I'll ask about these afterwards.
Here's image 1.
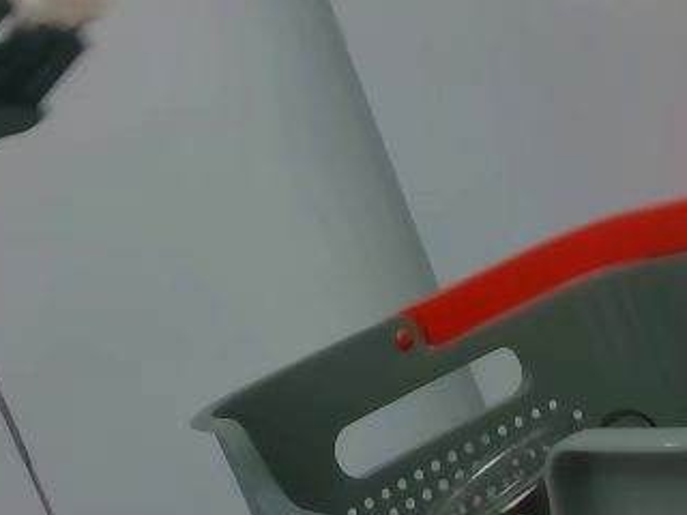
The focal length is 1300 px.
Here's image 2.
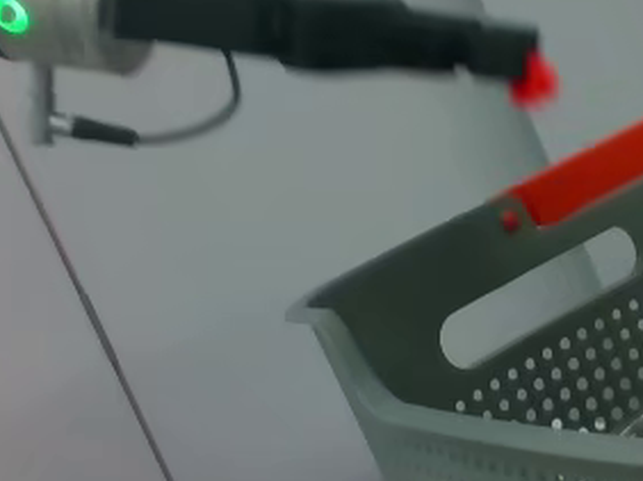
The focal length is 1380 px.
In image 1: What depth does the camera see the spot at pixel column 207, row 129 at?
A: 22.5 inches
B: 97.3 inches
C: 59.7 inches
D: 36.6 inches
D
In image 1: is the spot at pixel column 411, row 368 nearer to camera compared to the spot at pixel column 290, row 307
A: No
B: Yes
B
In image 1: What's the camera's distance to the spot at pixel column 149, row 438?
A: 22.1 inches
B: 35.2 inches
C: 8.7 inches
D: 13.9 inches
B
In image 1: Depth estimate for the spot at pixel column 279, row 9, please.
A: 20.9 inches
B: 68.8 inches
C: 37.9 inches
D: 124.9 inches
C
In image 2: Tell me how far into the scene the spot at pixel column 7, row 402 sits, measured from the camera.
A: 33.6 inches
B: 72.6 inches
A
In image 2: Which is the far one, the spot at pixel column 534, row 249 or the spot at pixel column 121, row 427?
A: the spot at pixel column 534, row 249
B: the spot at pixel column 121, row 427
B
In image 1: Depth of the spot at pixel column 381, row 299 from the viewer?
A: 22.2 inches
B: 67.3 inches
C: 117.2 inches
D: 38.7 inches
D
